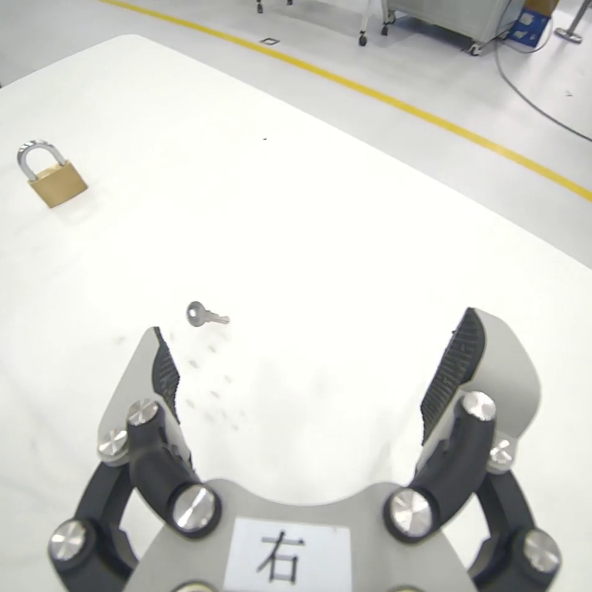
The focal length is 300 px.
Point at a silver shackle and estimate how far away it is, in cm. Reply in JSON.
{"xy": [32, 145], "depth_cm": 24.8}
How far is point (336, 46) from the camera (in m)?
2.12
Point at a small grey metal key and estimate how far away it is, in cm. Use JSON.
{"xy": [199, 314], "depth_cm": 22.7}
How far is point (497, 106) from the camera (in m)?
1.82
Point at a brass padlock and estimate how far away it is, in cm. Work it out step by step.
Pixel: (59, 183)
Opposite edges: (29, 184), (65, 159)
Size in pixels = √((65 - 29)² + (184 - 159)²) = 44 px
Actual size ≈ 4.2 cm
Distance from the camera = focal length · actual size / size in pixels = 300 · 4.2 / 44 = 28.6 cm
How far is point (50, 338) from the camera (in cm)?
22.7
